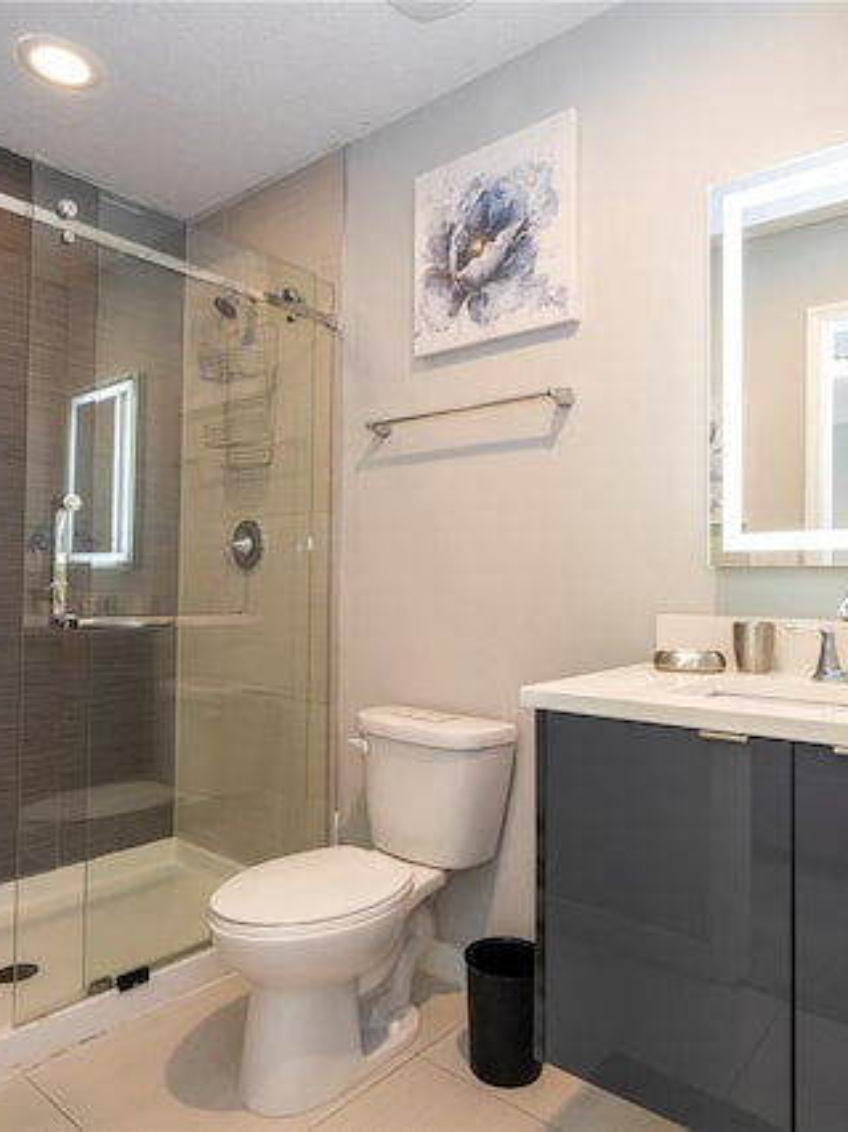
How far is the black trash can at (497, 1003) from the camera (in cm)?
160.8
